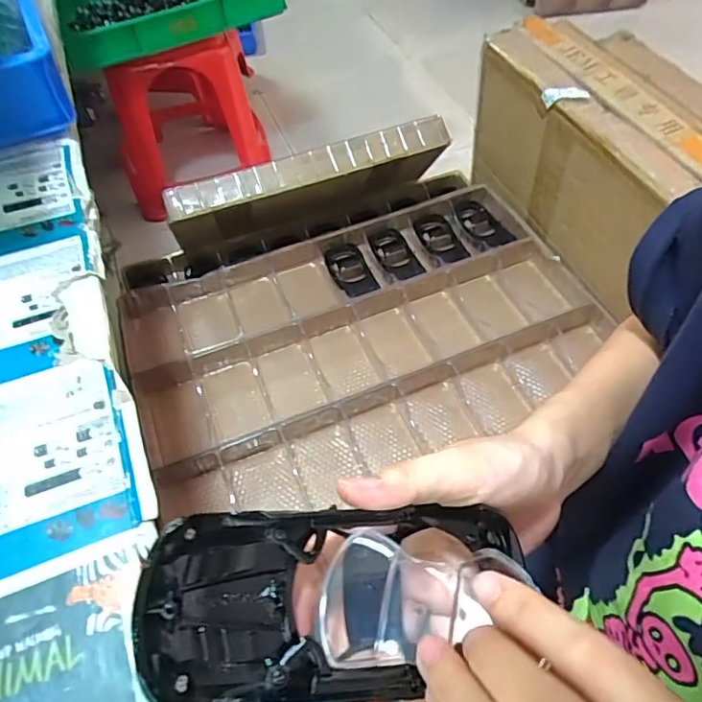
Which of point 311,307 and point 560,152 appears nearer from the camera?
point 560,152

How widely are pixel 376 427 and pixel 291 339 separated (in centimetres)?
18.7

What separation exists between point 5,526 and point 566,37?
963 millimetres

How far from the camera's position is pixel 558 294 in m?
0.860

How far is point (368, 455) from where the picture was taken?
0.700 m

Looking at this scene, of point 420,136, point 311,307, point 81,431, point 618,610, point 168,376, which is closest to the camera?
point 618,610

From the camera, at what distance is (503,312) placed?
0.907m

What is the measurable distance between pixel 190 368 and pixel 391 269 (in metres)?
0.354

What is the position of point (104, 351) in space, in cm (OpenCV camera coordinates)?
(-17.6, 0.0, 38.9)

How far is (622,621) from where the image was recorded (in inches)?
11.43

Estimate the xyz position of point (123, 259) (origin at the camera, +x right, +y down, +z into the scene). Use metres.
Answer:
(-0.641, -0.258, 1.539)

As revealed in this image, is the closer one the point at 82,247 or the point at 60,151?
the point at 82,247

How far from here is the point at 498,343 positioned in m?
0.750

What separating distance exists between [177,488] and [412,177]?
70.8 centimetres

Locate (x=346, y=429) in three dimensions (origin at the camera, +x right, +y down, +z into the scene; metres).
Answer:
(-0.006, 0.104, 0.725)

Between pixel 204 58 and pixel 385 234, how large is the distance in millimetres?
767

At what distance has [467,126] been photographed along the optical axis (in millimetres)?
1840

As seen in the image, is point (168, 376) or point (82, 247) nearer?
point (82, 247)

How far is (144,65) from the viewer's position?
126.9 centimetres

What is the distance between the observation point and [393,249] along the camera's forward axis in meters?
0.916

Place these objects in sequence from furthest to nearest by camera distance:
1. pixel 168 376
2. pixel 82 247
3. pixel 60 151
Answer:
pixel 168 376, pixel 60 151, pixel 82 247

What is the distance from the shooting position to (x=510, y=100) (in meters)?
0.836

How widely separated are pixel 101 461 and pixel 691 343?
332mm
